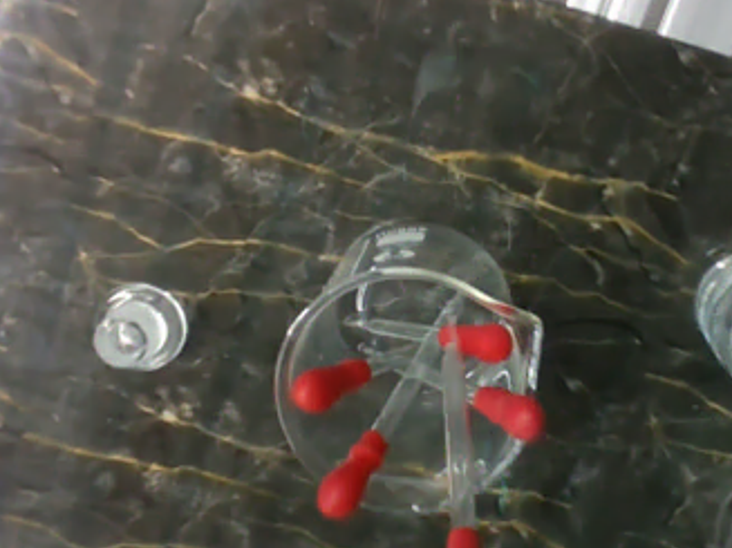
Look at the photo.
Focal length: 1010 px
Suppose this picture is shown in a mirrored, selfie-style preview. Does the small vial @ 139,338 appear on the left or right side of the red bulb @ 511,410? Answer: right
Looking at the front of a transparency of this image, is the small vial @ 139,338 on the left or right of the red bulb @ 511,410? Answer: left
